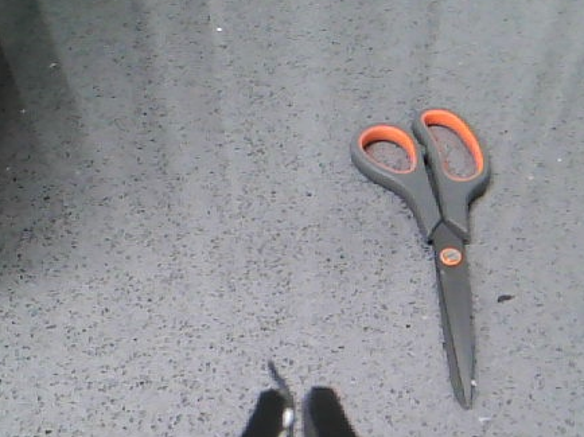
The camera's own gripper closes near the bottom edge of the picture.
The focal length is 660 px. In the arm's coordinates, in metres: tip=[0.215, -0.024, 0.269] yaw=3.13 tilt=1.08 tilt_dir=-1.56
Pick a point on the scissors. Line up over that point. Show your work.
Scissors: at (444, 250)
Going straight down, the gripper lands: below the picture
Offset right in the picture ≈ 0.068 m
Offset up in the picture ≈ 0.171 m
Picture right, in the arm's axes = (cos(yaw), sin(yaw)) = (cos(3.13), sin(3.13)) = (-1.000, 0.012)
Picture up, in the arm's axes = (-sin(yaw), cos(yaw)) = (-0.012, -1.000)
Move = offset right · picture right + offset up · picture up = 0.068 · (-1.000, 0.012) + 0.171 · (-0.012, -1.000) = (-0.070, -0.170) m
New position = tip + move = (0.215, -0.024) + (-0.070, -0.170) = (0.145, -0.194) m
Distance to move = √((-0.070)² + (-0.170)²) = 0.184 m
Lined up to begin with (within 0.02 m)? 0.184 ≥ 0.02, so no
